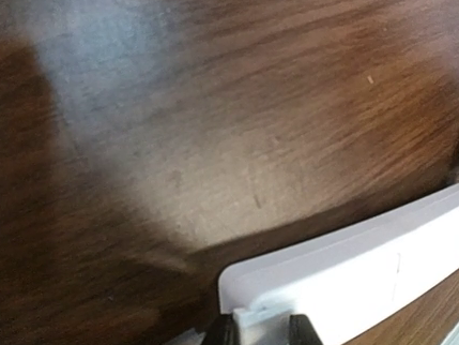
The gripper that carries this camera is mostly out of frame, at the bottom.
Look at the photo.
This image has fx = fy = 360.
1. How far forward along the approach axis does the remote control sit relative to the gripper's fingertips?
A) 0.014m
B) 0.030m
A
2. Does the remote control sit on the left-hand side of the gripper in this picture?
A) Yes
B) No
B
